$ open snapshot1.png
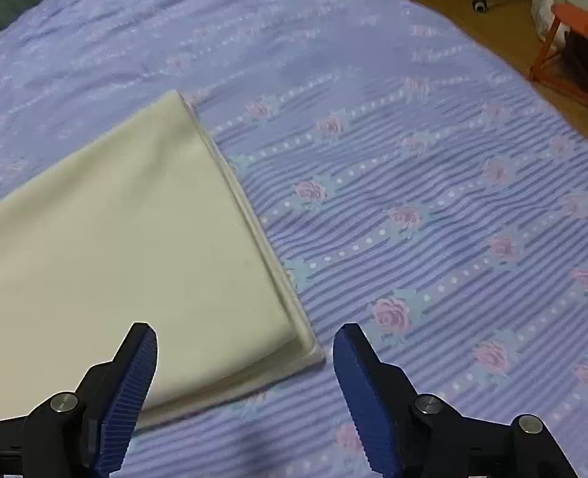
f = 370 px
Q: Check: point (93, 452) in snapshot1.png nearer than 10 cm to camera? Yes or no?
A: yes
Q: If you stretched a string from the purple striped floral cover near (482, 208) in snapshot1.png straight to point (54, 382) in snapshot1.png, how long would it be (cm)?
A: approximately 30.8 cm
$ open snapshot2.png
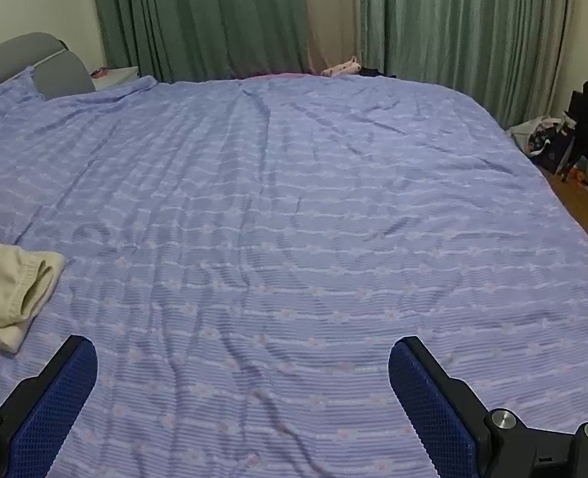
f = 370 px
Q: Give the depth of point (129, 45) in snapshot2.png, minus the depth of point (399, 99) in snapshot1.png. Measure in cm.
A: 185.1 cm
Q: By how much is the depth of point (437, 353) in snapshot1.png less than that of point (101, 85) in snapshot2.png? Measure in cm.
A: 171.1 cm
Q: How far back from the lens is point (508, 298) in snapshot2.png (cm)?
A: approximately 63.3 cm
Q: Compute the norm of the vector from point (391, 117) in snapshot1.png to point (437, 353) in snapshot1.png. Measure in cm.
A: approximately 18.4 cm
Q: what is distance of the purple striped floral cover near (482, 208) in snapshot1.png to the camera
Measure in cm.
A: approximately 23.1 cm
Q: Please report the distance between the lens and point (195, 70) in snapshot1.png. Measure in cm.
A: approximately 36.0 cm
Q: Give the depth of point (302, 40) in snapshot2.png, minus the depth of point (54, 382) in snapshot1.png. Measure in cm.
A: 196.7 cm
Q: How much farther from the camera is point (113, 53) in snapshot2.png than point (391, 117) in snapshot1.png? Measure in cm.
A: 189.9 cm
